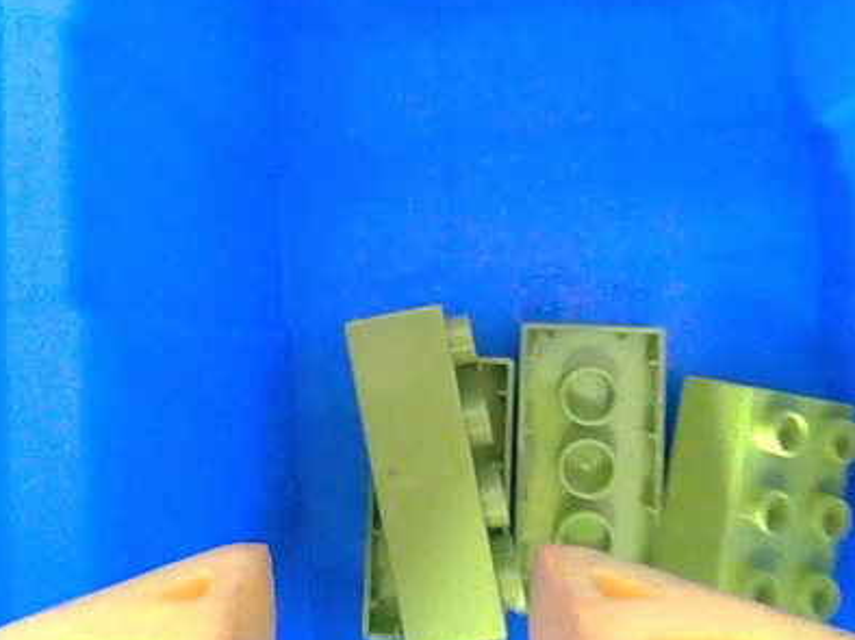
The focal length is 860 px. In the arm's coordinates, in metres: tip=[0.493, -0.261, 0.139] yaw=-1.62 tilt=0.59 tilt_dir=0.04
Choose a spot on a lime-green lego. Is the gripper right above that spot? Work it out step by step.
Lime-green lego: at (756, 521)
Where the gripper would land: (421, 507)
Error right in the image: about 0.065 m
Error up in the image: about -0.005 m
Image right, in the arm's axes = (cos(yaw), sin(yaw)) = (cos(-1.62), sin(-1.62)) = (-0.049, -0.999)
Image up, in the arm's axes = (-sin(yaw), cos(yaw)) = (0.999, -0.049)
Move = error right * image right + error up * image up = 0.065 * (-0.049, -0.999) + (-0.005) * (0.999, -0.049) = (-0.008, -0.065) m
New position = tip + move = (0.493, -0.261) + (-0.008, -0.065) = (0.485, -0.326) m
Length of the move = sqrt((-0.008)^2 + (-0.065)^2) = 0.065 m
Lined up (within 0.02 m)? 0.065 >= 0.02, so no
